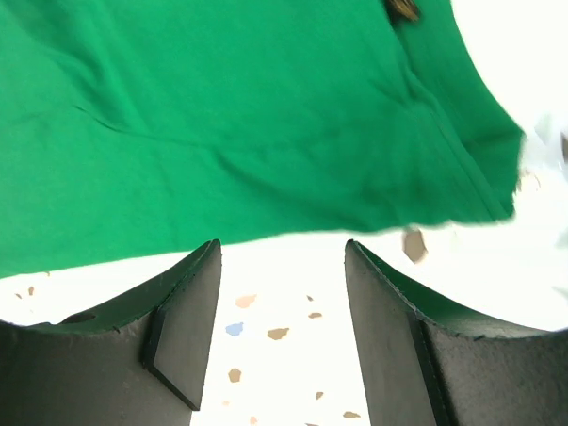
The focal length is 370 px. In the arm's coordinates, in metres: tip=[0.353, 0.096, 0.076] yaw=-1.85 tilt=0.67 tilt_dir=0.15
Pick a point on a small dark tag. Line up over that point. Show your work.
Small dark tag: pixel (401, 3)
Going straight down, the gripper lands at: (319, 207)
Offset right in the image ≈ 0.038 m
Offset up in the image ≈ 0.100 m
Image right, in the arm's axes = (cos(yaw), sin(yaw)) = (cos(-1.85), sin(-1.85)) = (-0.276, -0.961)
Image up, in the arm's axes = (-sin(yaw), cos(yaw)) = (0.961, -0.276)
Move = offset right · image right + offset up · image up = 0.038 · (-0.276, -0.961) + 0.100 · (0.961, -0.276) = (0.086, -0.064) m
Target = tip + move = (0.353, 0.096) + (0.086, -0.064) = (0.439, 0.032) m
Length of the move = √(0.086² + (-0.064)²) = 0.107 m
Lined up before moving (within 0.02 m)? 0.107 ≥ 0.02, so no
